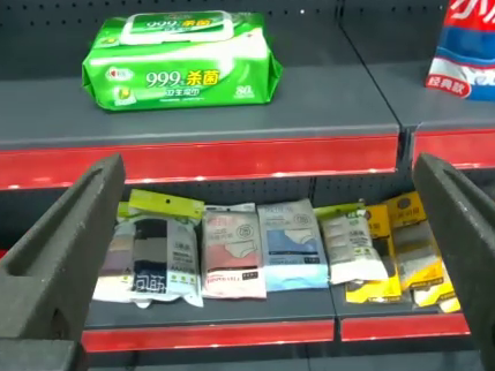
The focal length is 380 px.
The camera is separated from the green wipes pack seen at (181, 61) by 15 inches.
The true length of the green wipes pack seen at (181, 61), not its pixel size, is 7 inches.
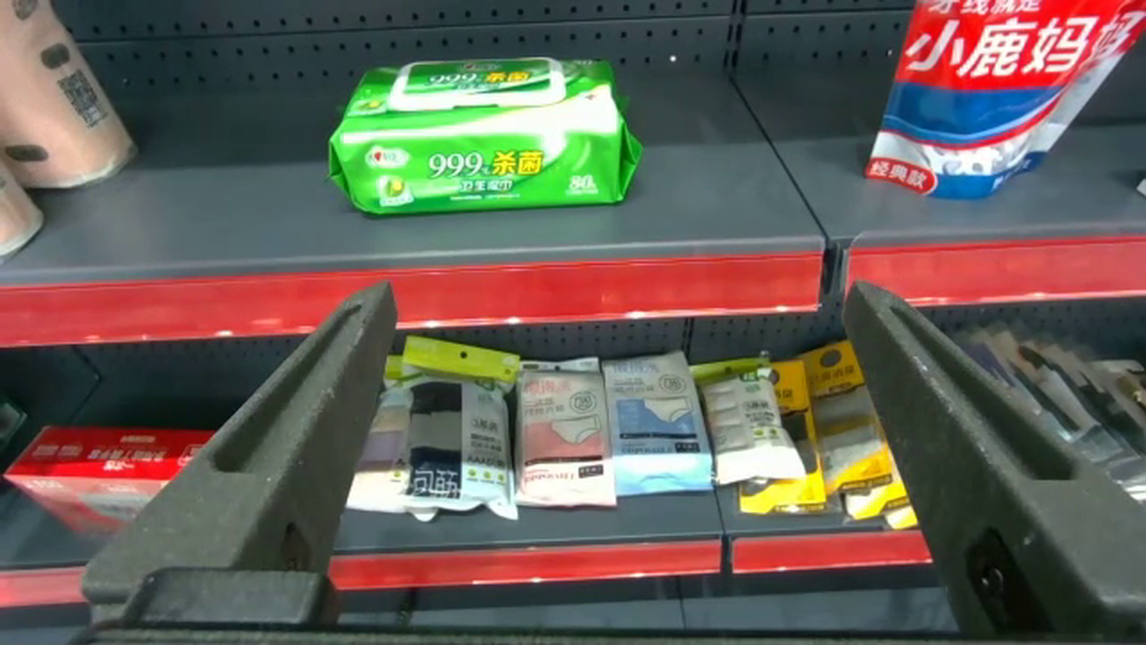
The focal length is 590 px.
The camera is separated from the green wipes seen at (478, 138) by 15 inches.
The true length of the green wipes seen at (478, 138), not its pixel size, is 7 inches.
